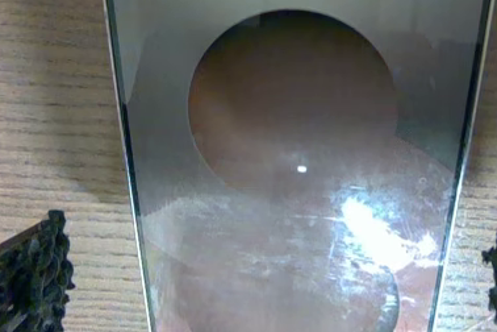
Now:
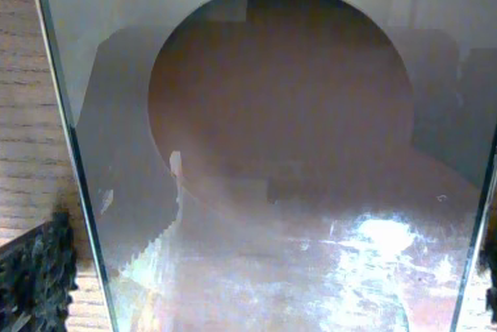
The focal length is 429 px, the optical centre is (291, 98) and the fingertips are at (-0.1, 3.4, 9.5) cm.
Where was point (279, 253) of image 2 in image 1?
[289, 228]
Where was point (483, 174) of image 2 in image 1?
[455, 161]
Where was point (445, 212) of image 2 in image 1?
[425, 193]
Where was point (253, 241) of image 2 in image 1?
[268, 218]
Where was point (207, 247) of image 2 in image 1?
[229, 223]
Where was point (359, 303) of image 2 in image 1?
[356, 273]
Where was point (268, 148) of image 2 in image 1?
[281, 139]
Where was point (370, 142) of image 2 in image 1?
[363, 134]
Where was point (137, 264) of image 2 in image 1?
[170, 238]
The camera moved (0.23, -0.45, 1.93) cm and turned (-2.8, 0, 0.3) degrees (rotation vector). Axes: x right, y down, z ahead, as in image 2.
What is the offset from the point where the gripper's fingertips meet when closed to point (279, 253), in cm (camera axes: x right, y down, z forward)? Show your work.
In image 1: (289, 228)
Lens distortion: small
Without the rotation = (289, 228) rotated by (2.8, 0, -0.3) degrees = (290, 205)
Parallax in y = 205 - 253 = -48 px
Pixels from centre = 205 - 98 = 107 px
Depth = (focal length * move down - pixels from centre * move ahead) / parallax = (429 * (-0.45) - 107 * 1.93) / (-48) = (-193.05 - 206.51) / (-48) = -399.56 / (-48) = 8.3 cm
Right of the camera = (x - centre x) * depth / focal length = (279 - 291) * 8.3 / 429 = -0.2 cm
Down from the camera = (y - centre y) * depth / focal length = (253 - 98) * 8.3 / 429 = 3.0 cm
From the fingertips = (right, down, depth) - fingertips = (-0.2, 3.0, 8.3) - (-0.1, 3.4, 9.5) = (-0.1, -0.4, -1.2) cm
Between the fingers? yes
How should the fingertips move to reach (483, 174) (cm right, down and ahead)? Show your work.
In image 1: (455, 161)
Lens distortion: small
Without the rotation = (455, 161) rotated by (2.8, 0, -0.3) degrees = (454, 139)
Parallax in y = 139 - 174 = -35 px
Pixels from centre = 139 - 98 = 41 px
Depth = (focal length * move down - pixels from centre * move ahead) / parallax = (429 * (-0.45) - 41 * 1.93) / (-35) = (-193.05 - 79.13) / (-35) = -272.18 / (-35) = 7.8 cm
Right of the camera = (x - centre x) * depth / focal length = (483 - 291) * 7.8 / 429 = 3.5 cm
Down from the camera = (y - centre y) * depth / focal length = (174 - 98) * 7.8 / 429 = 1.4 cm
From the fingertips = (right, down, depth) - fingertips = (3.5, 1.4, 7.8) - (-0.1, 3.4, 9.5) = (3.6, -2.0, -1.7) cm
Between the fingers? no
